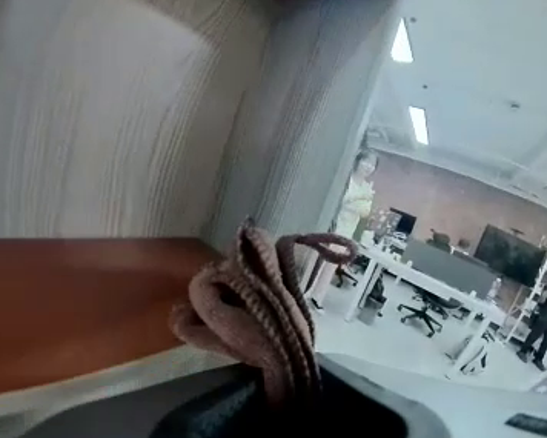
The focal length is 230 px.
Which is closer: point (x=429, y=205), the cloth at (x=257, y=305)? the cloth at (x=257, y=305)
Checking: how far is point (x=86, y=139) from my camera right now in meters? approx. 0.14 meters
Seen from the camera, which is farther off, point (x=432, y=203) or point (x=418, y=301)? point (x=432, y=203)
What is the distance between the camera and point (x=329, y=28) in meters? approx. 0.16 meters
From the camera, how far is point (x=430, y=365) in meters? approx. 1.69 meters
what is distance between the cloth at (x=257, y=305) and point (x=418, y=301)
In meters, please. approx. 3.89 meters
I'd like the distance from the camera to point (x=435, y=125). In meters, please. approx. 3.13 meters
